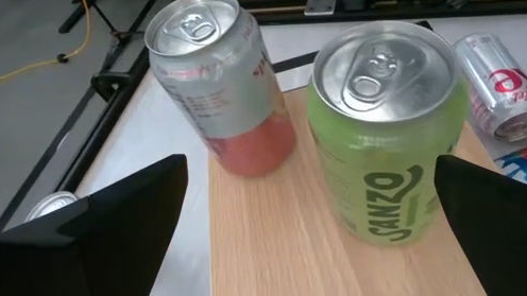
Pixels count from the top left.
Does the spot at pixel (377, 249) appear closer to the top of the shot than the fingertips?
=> nope
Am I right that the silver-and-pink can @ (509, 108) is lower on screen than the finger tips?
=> nope
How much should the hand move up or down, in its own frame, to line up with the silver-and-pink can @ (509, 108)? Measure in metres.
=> down: 0.061 m
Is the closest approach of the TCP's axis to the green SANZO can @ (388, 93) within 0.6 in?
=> nope
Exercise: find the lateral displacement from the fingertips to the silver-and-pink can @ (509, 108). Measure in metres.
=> right: 0.222 m
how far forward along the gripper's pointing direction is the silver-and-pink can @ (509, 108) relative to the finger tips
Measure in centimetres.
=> around 22.5 cm
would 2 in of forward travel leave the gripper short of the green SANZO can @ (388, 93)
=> nope
